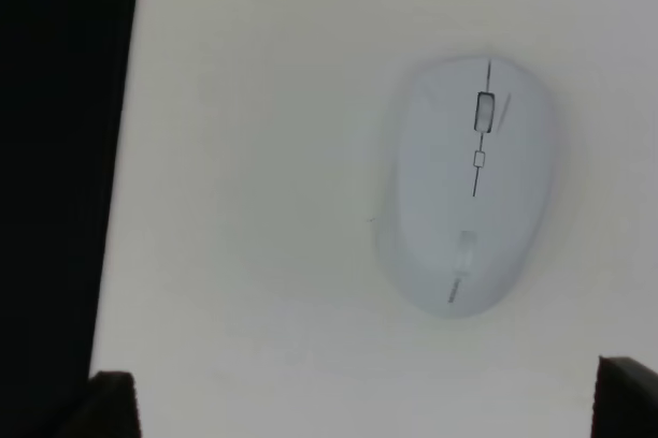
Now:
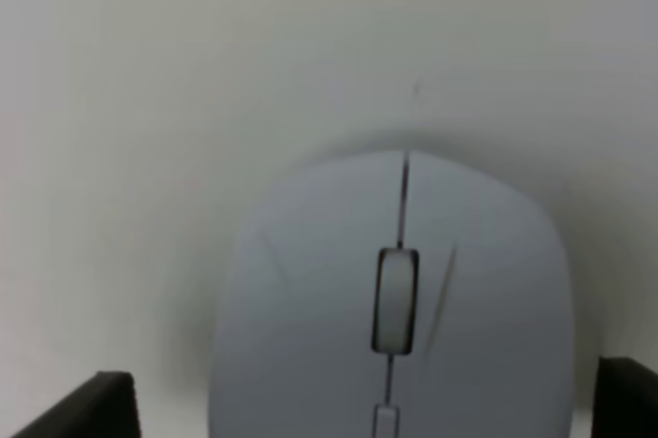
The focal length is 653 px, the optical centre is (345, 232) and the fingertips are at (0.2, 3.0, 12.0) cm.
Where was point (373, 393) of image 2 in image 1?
[474, 146]
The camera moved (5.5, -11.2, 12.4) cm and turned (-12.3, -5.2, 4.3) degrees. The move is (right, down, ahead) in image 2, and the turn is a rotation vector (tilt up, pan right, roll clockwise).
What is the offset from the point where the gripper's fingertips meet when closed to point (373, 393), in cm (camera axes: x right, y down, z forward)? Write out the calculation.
In image 1: (474, 146)
Lens distortion: small
With the camera's turn undone = (474, 146) rotated by (12.3, 5.2, -4.3) degrees = (533, -20)
Disparity in y = -20 - 393 = -413 px
Pixels from centre = -20 - 232 = -252 px
Depth = (focal length * move down - pixels from centre * move ahead) / disparity = (653 * (-11.2) - (-252) * 12.4) / (-413) = (-7313.6 - (-3124.8)) / (-413) = -4188.8 / (-413) = 10.1 cm
Right of the camera = (x - centre x) * depth / focal length = (373 - 345) * 10.1 / 653 = 0.4 cm
Down from the camera = (y - centre y) * depth / focal length = (393 - 232) * 10.1 / 653 = 2.5 cm
Offset = (right, down, depth) - fingertips = (0.4, 2.5, 10.1) - (0.2, 3.0, 12.0) = (0.2, -0.5, -1.9) cm
If I closed now, would that point be between the fingertips? maybe
